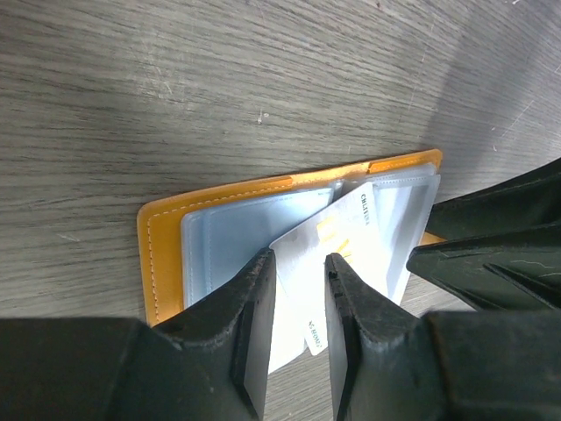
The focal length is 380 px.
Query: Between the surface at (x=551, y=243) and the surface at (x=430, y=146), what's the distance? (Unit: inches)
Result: 3.0
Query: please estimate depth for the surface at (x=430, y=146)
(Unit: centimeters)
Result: 19.5
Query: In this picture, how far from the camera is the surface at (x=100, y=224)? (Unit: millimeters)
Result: 114
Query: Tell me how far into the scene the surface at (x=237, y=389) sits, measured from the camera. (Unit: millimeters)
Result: 68
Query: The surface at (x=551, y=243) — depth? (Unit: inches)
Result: 5.5
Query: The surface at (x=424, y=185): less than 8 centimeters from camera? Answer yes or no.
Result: no
